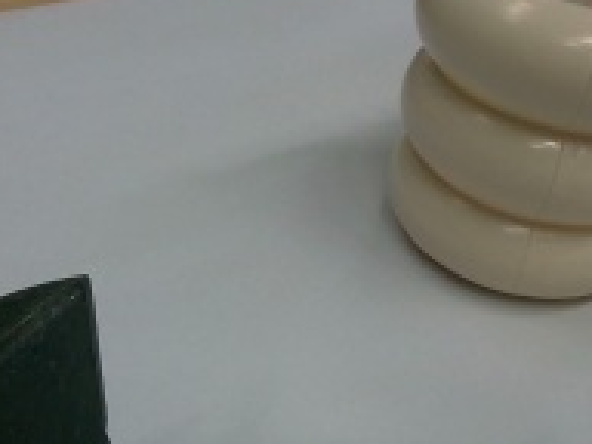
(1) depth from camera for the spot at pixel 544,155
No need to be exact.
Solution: 19 cm
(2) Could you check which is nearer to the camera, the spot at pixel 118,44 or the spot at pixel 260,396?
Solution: the spot at pixel 260,396
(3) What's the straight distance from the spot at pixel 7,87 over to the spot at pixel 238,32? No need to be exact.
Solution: 13 cm
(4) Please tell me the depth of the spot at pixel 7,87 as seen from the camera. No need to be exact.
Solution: 32 cm
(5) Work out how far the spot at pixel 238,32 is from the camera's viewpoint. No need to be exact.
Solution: 39 cm
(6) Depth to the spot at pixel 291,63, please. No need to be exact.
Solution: 36 cm
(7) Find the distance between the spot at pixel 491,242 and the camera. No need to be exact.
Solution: 21 cm
